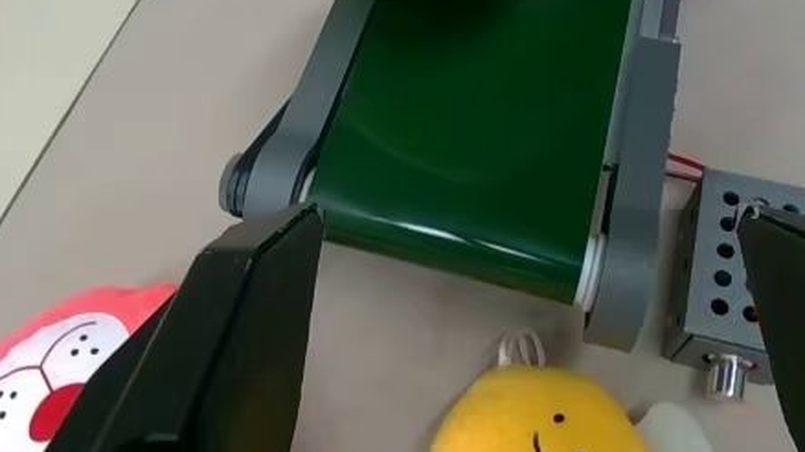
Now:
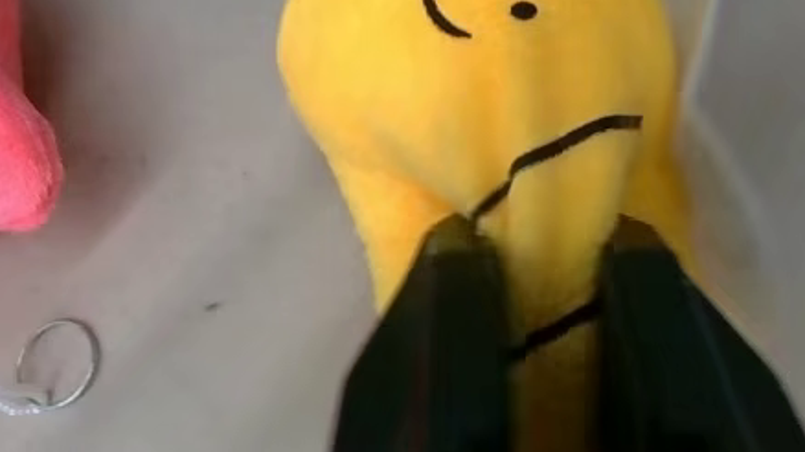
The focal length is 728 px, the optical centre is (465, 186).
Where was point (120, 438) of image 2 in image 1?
out of view
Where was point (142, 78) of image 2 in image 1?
[309, 429]
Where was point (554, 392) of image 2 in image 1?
out of view
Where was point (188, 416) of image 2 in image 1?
out of view
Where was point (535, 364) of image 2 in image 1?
out of view
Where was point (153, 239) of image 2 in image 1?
out of view
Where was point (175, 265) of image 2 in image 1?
out of view
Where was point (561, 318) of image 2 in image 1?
out of view
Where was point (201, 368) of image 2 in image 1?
out of view
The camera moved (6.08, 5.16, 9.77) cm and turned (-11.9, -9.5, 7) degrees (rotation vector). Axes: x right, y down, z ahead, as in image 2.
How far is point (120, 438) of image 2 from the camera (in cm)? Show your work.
In image 1: out of view, so can't triangulate
Depth ≈ 12.5 cm
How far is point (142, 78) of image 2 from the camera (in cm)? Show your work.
In image 1: (309, 429)
Lens distortion: small
Without the rotation = (309, 429) rotated by (11.9, 9.5, -7) degrees = (456, 276)
Disparity in x = 456 − 142 = 314 px
Pixels from centre = 456 − 465 = -9 px
Depth = (focal length × move right − pixels from centre × move ahead) / disparity = (728 × 6.08 − (-9) × 9.77) / 314 = (4426.24 − (-87.93)) / 314 = 4514.17 / 314 = 14.4 cm
